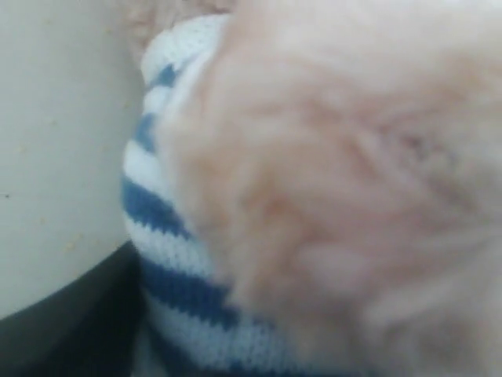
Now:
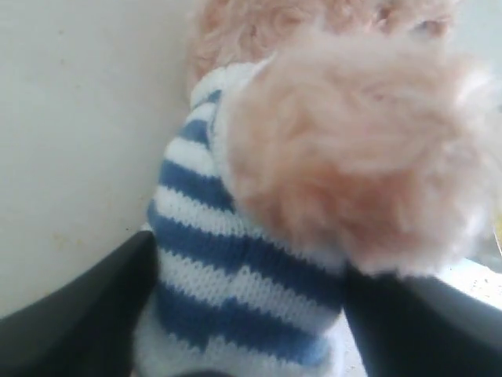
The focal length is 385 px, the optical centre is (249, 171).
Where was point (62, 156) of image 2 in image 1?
out of view
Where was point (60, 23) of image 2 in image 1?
out of view
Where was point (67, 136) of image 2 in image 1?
out of view
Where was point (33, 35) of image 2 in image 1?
out of view
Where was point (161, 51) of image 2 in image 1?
out of view
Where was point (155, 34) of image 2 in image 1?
out of view
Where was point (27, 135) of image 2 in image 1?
out of view
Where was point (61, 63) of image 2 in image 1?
out of view
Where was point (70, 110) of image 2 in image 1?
out of view
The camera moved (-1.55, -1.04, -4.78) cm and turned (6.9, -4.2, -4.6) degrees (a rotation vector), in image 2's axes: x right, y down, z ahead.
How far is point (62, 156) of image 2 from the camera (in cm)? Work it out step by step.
Match in image 1: out of view, so can't triangulate
Depth ≈ 17.4 cm
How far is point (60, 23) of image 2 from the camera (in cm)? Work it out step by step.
Match in image 1: out of view, so can't triangulate
Depth ≈ 17.7 cm
